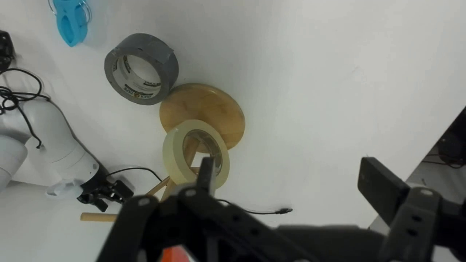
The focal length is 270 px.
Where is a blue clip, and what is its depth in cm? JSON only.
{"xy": [73, 20], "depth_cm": 38.8}
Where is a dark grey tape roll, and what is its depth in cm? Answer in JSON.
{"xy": [144, 92], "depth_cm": 43.9}
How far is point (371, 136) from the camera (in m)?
0.444
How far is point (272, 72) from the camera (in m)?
0.404
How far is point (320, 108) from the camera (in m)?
0.431
